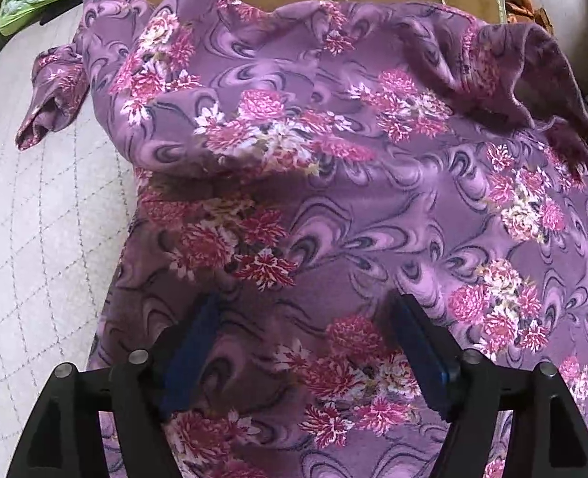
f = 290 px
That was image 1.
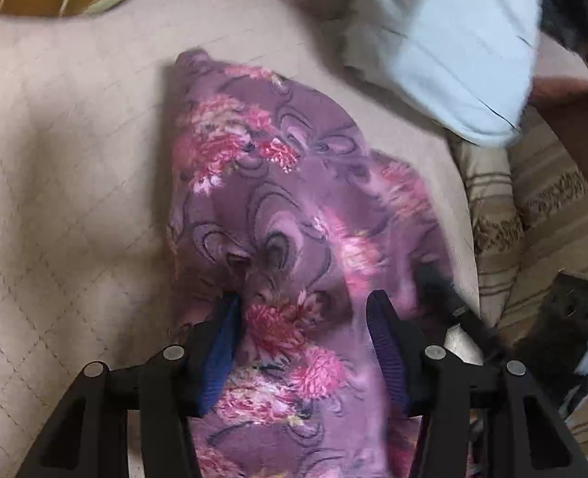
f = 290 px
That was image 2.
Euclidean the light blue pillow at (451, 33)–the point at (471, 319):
27.4 centimeters
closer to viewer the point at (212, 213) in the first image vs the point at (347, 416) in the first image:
the point at (347, 416) in the first image
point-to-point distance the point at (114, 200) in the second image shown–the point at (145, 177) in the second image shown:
2.5 centimeters
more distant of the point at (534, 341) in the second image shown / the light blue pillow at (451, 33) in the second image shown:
the light blue pillow at (451, 33) in the second image shown
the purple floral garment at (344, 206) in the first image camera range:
12.0 centimeters
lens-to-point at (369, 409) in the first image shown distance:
9.6 centimeters
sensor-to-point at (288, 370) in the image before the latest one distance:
10.3 centimeters
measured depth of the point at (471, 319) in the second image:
14.6 centimeters
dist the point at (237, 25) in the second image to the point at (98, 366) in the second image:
28.7 centimeters
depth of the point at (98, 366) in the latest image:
6.8 centimeters
